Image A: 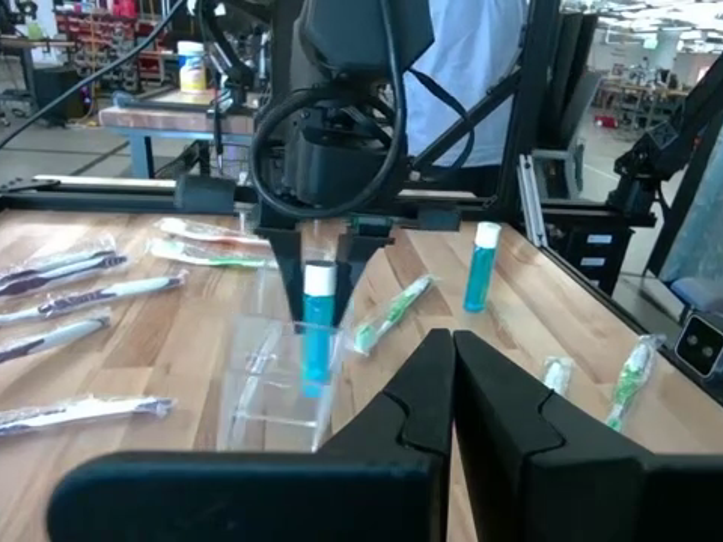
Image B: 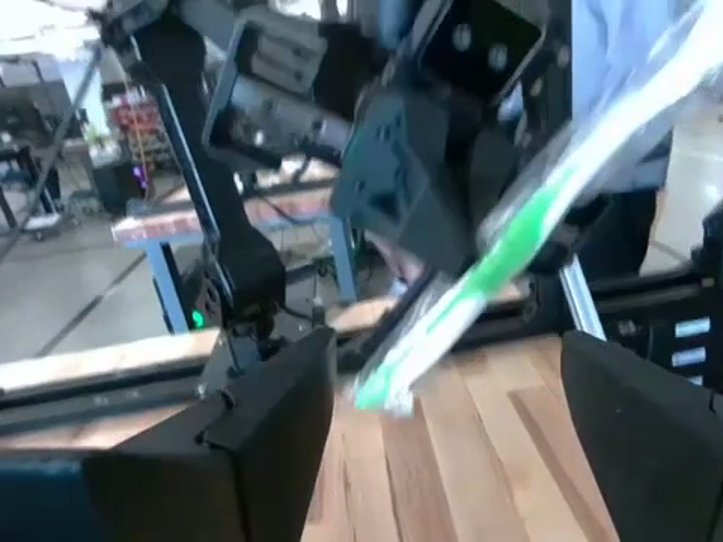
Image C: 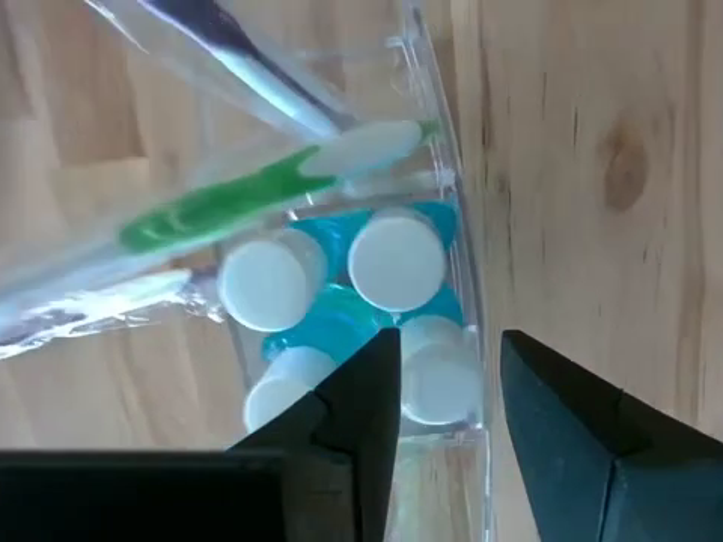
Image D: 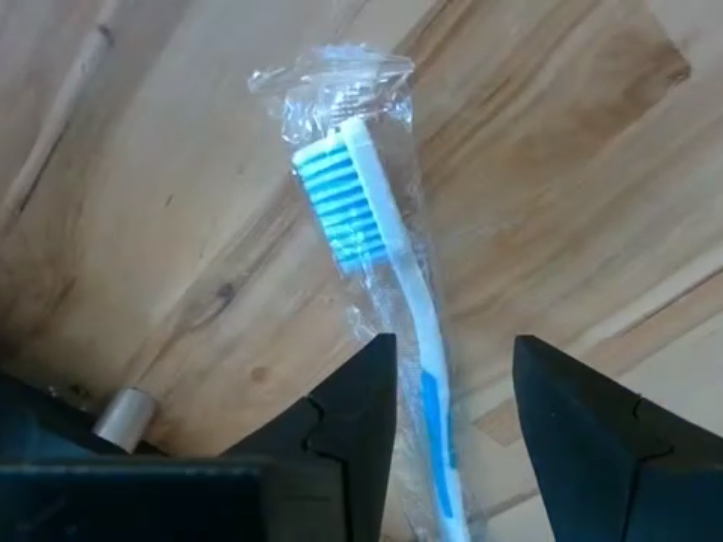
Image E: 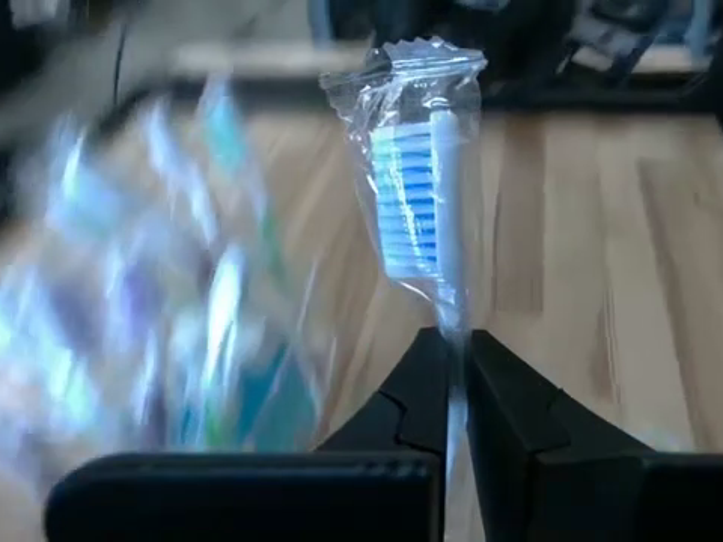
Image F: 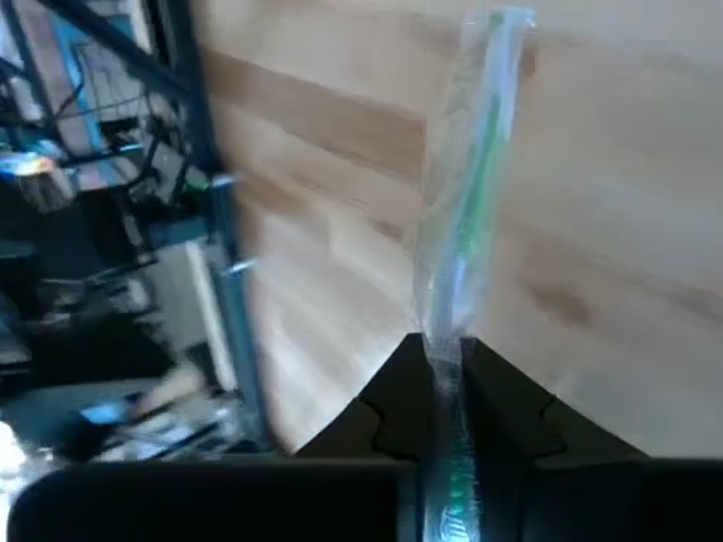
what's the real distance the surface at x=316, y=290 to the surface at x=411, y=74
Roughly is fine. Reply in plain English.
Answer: Around 24 centimeters.
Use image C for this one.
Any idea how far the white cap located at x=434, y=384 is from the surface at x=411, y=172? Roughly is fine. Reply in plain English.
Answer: Estimated: 11 centimeters.
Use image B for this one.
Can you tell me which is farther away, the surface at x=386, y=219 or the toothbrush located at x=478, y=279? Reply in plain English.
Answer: I think the surface at x=386, y=219.
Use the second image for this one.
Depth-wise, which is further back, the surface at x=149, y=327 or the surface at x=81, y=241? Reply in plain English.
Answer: That's the surface at x=81, y=241.
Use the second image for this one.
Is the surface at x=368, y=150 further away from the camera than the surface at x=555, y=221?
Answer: Yes.
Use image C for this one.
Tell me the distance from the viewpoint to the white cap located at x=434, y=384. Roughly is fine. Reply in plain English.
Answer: Roughly 12 centimeters from the viewpoint.
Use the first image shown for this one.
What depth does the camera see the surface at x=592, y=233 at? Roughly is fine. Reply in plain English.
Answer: The camera is 114 centimeters from the surface at x=592, y=233.
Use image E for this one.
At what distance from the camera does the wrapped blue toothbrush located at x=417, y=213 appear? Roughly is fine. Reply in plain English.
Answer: Roughly 9 centimeters.
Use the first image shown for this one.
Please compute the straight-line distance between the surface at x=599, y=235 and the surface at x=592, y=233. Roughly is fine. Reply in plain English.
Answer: About 2 centimeters, straight-line.
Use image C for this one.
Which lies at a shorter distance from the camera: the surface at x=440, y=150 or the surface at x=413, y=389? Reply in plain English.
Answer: The surface at x=413, y=389 is closest.
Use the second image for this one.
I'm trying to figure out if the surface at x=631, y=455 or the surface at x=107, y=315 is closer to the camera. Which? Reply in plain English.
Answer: Closer: the surface at x=631, y=455
